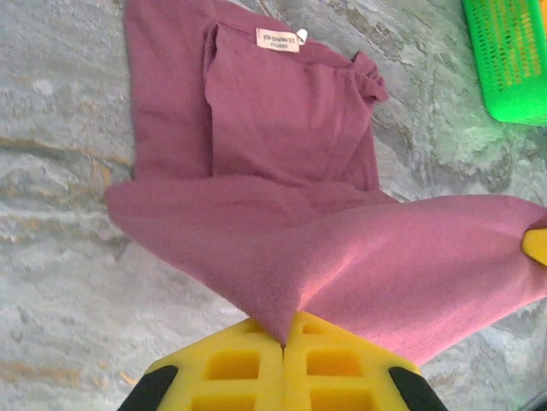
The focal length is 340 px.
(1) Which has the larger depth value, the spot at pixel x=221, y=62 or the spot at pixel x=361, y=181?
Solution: the spot at pixel x=361, y=181
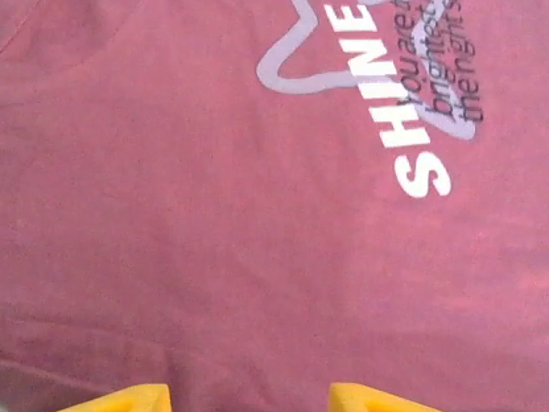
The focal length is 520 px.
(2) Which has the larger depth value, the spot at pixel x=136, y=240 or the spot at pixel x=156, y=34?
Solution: the spot at pixel x=156, y=34
